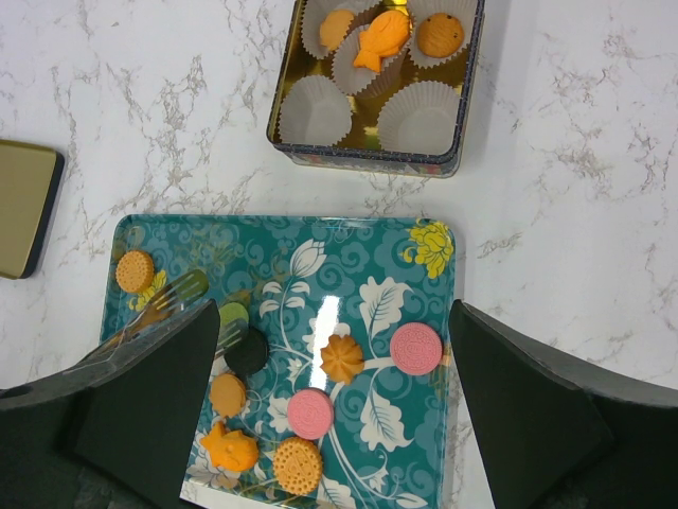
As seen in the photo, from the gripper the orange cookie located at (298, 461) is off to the left.
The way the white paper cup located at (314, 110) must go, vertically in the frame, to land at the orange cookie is down.
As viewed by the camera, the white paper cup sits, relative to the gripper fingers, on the left.
